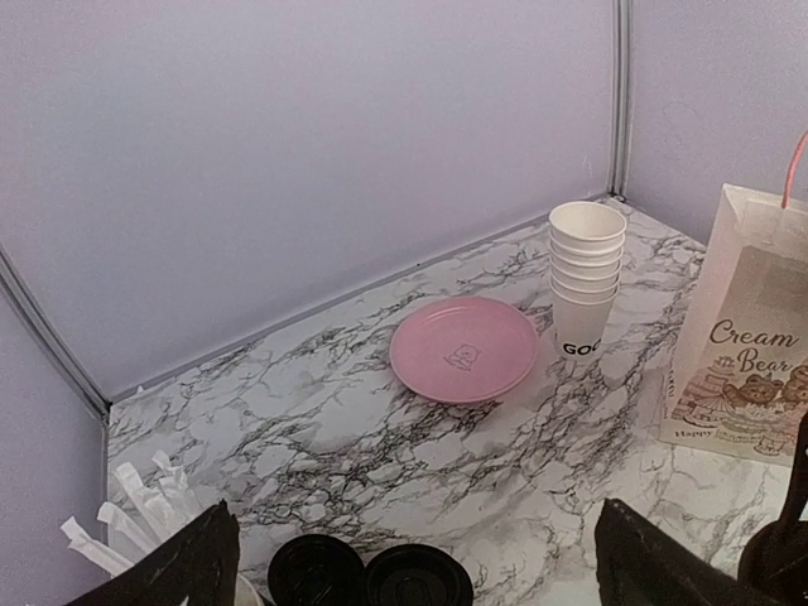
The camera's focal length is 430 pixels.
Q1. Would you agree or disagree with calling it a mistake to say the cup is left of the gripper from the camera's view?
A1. agree

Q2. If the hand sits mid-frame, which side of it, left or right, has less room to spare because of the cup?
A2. right

